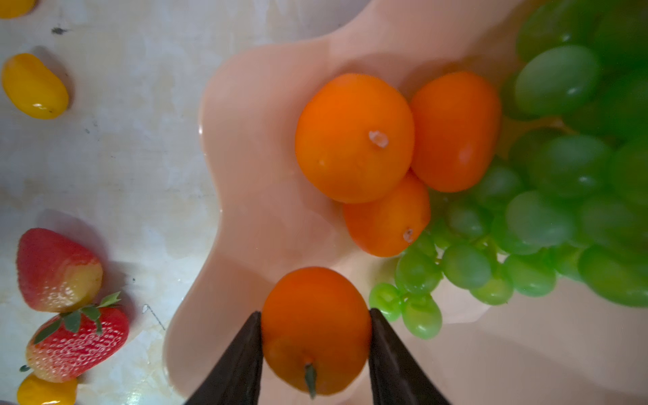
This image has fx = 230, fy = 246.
> Does the right side of the frame lie nearer to the strawberry at [59, 269] than the left side does?
A. yes
B. no
B
> Pushing the strawberry at [59, 269] from its left side in the image, would it travel toward the edge or the middle of the photo?
A. the edge
B. the middle
B
> To bring the camera into contact with one of the strawberry at [59, 269] or the small round orange tangerine at [354, 138], which needs less travel?
A. the strawberry
B. the small round orange tangerine
B
